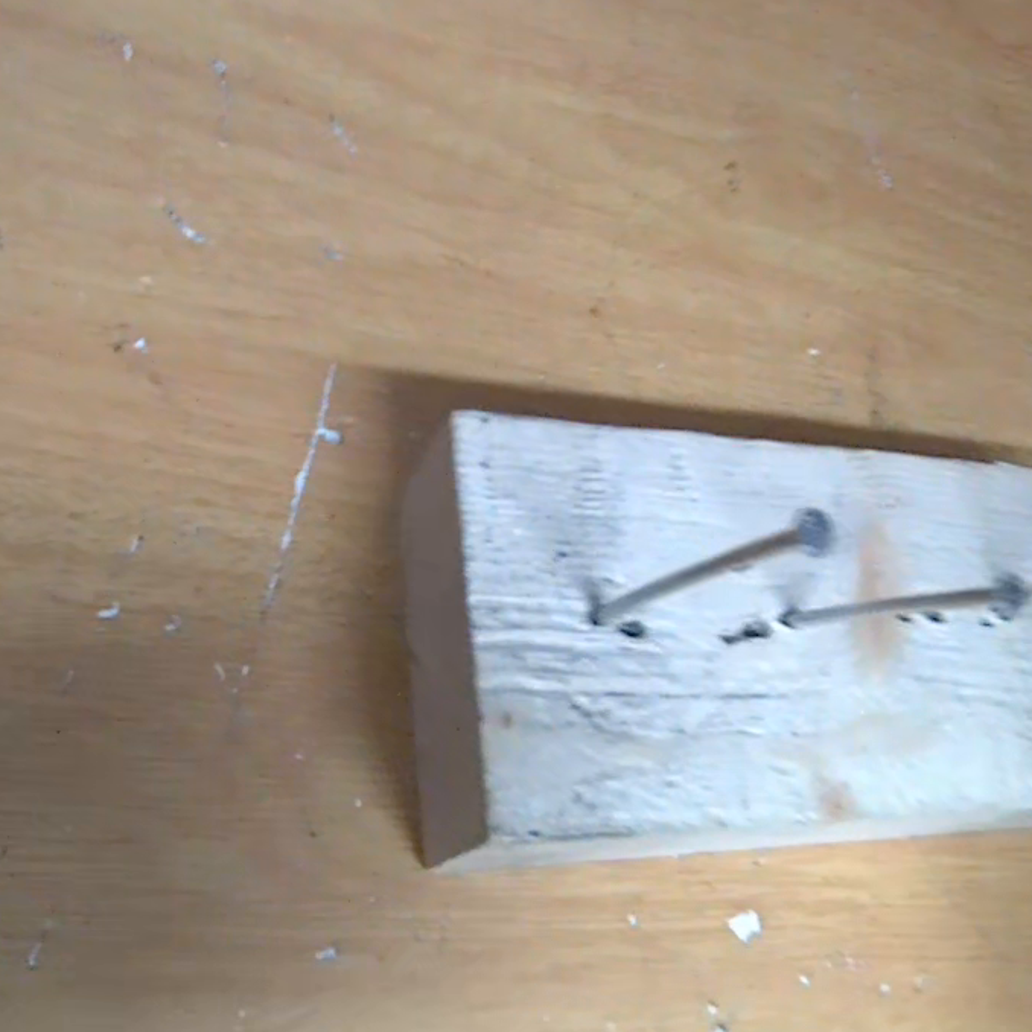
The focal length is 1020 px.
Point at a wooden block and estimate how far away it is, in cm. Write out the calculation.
Position in the image: (723, 729)
Endpoints: (805, 445), (833, 840)
Apparent size = √((833 - 805)² + (840 - 445)²) = 396 px
True size ≈ 8.1 cm
Distance = focal length · true size / apparent size = 1020 · 8.1 / 396 = 20.9 cm
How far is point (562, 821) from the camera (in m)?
0.180
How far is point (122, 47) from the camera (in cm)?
24.1
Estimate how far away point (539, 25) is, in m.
0.295
